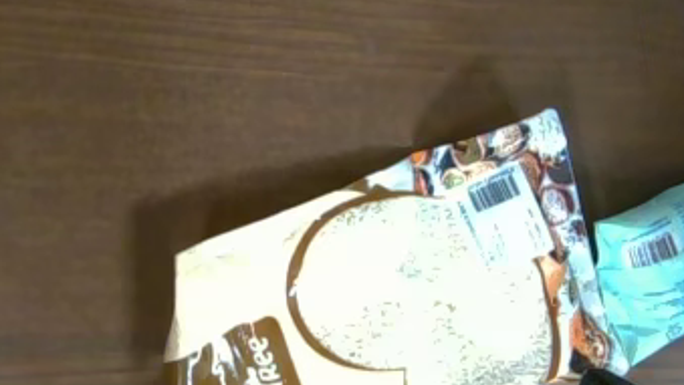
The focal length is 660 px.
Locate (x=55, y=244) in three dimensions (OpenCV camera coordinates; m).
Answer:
(-0.138, 0.025, 0.300)

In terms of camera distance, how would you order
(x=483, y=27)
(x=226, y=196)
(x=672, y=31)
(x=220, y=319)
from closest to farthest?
(x=220, y=319) → (x=226, y=196) → (x=483, y=27) → (x=672, y=31)

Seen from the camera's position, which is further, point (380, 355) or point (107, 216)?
point (380, 355)

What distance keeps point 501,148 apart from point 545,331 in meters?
0.097

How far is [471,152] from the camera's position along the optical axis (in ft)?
1.128

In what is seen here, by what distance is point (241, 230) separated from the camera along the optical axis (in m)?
0.305

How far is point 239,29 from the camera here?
318 mm

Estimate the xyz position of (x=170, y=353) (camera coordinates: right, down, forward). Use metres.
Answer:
(-0.082, 0.077, 0.305)

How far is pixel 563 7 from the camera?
1.209 ft

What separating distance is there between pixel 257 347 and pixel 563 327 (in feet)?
0.525

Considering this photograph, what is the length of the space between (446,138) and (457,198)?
0.108 feet

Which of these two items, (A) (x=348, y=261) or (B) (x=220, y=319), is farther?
(A) (x=348, y=261)

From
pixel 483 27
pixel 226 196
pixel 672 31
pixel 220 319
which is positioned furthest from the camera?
pixel 672 31

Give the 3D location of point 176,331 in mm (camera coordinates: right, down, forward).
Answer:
(-76, 64, 295)

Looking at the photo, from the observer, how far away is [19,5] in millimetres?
287

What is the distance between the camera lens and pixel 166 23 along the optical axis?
1.009 feet

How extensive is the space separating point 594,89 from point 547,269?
10.4cm

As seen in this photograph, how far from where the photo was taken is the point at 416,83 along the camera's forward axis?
13.67 inches

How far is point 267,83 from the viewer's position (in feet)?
1.065

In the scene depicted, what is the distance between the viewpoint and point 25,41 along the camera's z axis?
289 mm

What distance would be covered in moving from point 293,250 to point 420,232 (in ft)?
0.223

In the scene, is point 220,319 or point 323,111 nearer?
point 220,319

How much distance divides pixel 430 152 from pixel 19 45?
0.209 m
